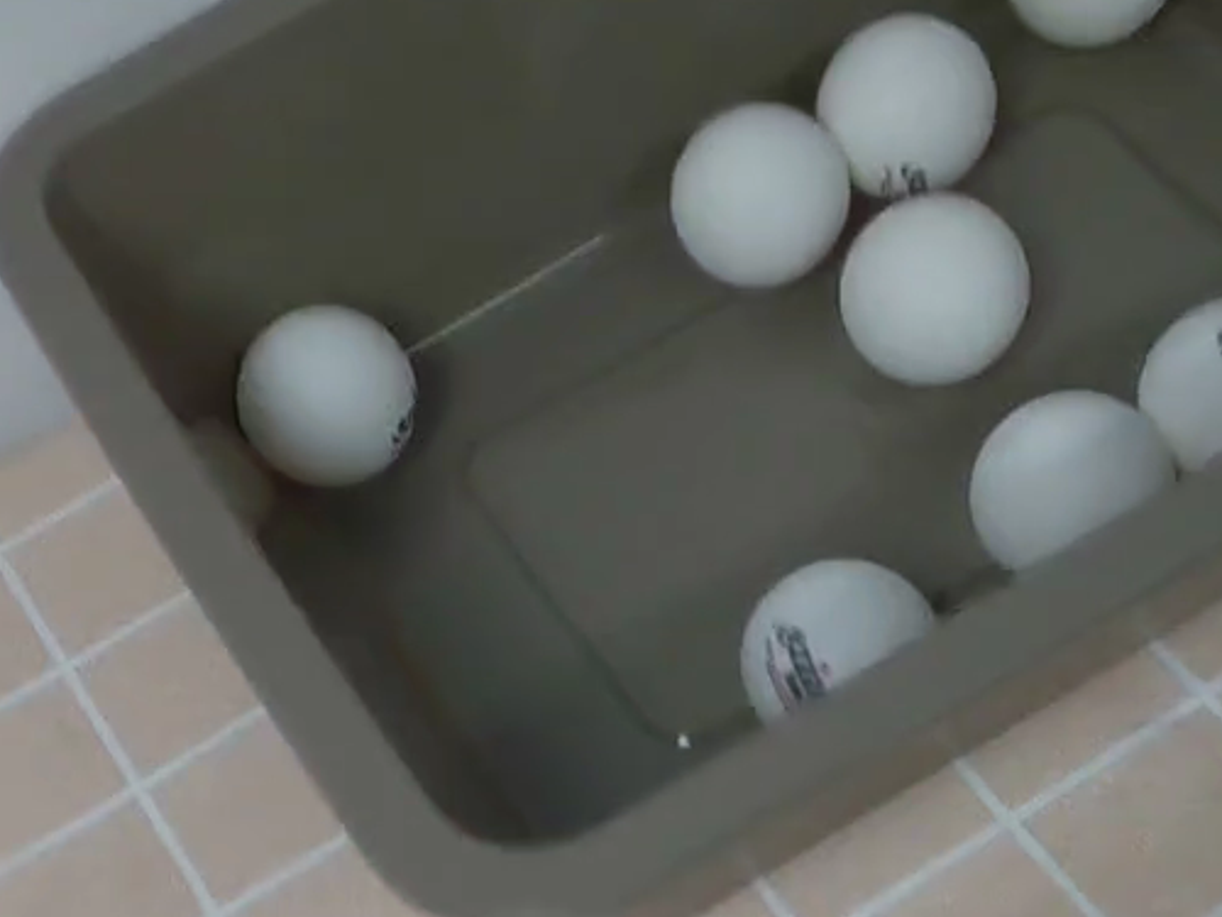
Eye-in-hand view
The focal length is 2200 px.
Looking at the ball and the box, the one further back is the ball.
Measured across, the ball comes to 4.0cm.
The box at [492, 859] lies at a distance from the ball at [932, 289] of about 18.9cm.
